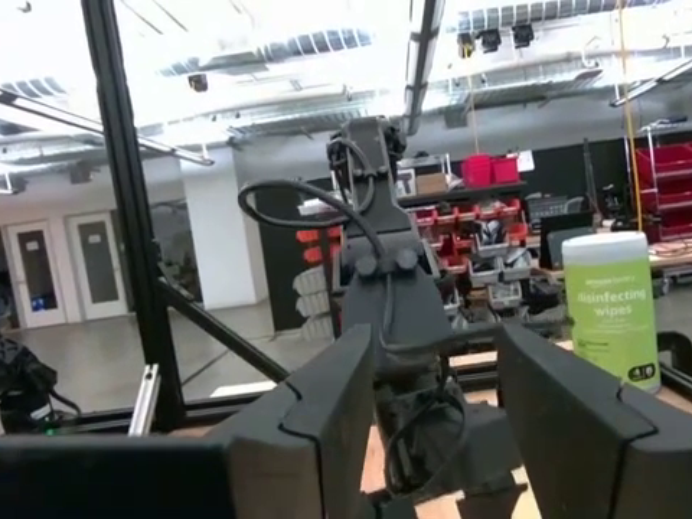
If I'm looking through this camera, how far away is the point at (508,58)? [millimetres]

Approximately 4474 mm.

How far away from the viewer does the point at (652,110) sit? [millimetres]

Looks like 4768 mm.

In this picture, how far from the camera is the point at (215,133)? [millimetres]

Maybe 5440 mm.

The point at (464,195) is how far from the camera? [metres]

Its depth is about 2.276 m.

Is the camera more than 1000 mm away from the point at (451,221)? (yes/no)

Yes.

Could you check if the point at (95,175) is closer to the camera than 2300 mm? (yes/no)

No.

